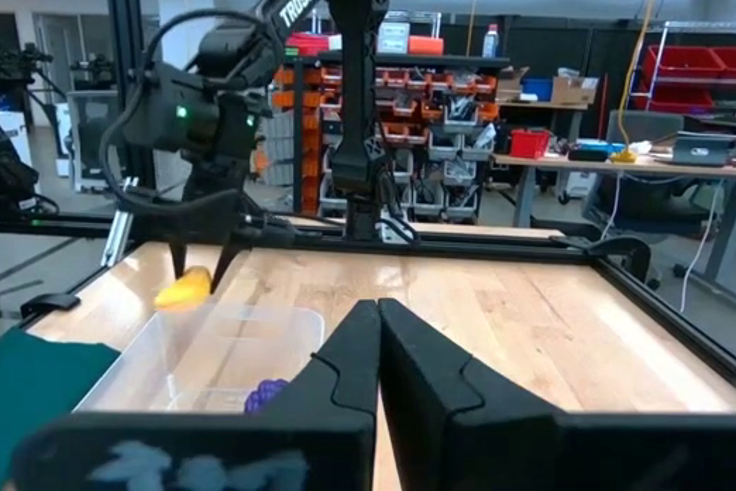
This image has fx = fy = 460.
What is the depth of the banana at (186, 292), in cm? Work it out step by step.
Physical size ≈ 6.3 cm
Edges: (166, 309), (210, 272)
Apparent size = √((210 − 166)² + (309 − 272)²) = 57 px
Distance = focal length × physical size / apparent size = 460 × 6.3 / 57 = 50.8 cm
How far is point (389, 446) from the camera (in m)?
0.347
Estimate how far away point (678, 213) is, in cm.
259.8
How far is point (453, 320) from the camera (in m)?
0.537
